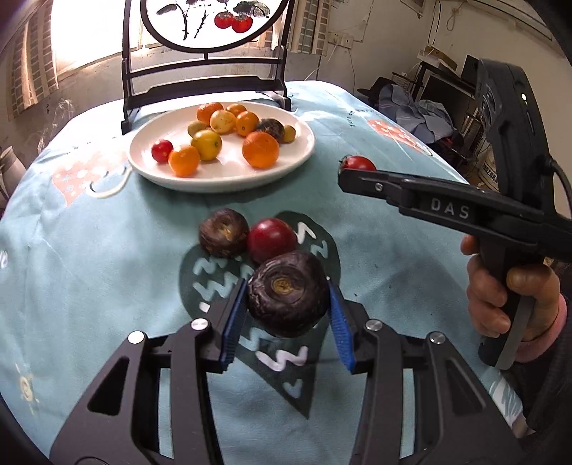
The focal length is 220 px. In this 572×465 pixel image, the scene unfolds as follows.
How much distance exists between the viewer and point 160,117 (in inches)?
11.05

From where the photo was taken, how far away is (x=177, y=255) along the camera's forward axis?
0.553 feet

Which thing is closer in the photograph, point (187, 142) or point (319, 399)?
point (319, 399)

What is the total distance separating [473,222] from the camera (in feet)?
0.24

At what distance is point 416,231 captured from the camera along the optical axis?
22.7cm

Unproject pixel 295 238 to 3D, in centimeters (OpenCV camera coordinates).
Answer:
(0.7, 0.9, 17.2)

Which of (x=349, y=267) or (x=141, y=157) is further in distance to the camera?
(x=141, y=157)

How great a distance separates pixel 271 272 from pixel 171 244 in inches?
4.44

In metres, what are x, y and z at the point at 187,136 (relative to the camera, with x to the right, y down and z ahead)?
(-0.149, -0.137, 0.292)

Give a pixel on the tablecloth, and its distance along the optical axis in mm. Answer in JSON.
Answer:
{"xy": [107, 258], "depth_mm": 148}

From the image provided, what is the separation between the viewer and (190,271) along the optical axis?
6.43 inches

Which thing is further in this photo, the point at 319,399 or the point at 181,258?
the point at 181,258

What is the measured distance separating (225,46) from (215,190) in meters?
0.36

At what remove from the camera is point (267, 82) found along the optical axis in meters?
0.44

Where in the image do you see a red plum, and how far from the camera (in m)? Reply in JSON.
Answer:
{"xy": [271, 240], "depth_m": 0.162}

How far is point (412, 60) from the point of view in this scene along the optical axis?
3.347ft

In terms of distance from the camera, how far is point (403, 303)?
0.555 feet

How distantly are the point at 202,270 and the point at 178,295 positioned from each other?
30mm

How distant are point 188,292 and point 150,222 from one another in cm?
8.4

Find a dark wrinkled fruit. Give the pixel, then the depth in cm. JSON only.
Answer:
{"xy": [288, 299], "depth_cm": 10.1}
